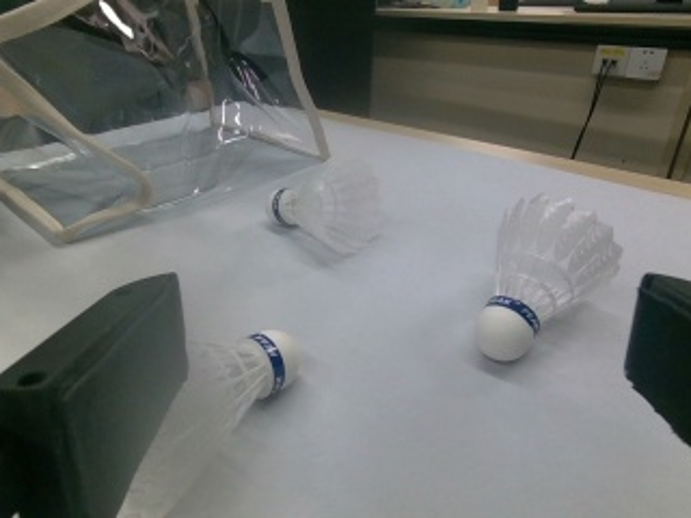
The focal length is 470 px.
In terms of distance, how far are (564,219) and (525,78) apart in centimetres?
143.5

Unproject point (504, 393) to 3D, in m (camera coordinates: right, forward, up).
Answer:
(0.067, 0.194, -0.057)

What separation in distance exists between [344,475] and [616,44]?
1.476 metres

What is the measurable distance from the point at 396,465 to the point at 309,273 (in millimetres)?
139

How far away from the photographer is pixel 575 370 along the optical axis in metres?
0.204

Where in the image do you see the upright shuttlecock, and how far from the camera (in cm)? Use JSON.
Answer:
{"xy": [547, 273], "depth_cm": 21.3}

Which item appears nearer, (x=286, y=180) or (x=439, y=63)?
(x=286, y=180)

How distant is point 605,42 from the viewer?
126.6 cm

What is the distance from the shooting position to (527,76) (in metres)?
1.448

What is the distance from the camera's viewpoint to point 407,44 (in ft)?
5.504

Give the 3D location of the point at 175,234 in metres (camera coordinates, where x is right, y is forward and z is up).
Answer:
(-0.119, 0.333, 0.017)

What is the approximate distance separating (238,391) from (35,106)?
20.7 cm

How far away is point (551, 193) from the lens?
1.243 ft

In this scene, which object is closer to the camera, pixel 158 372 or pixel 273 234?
pixel 158 372

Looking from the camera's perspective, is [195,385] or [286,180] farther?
[286,180]

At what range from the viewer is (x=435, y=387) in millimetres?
199

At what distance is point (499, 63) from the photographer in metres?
1.489

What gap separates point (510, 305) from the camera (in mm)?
204
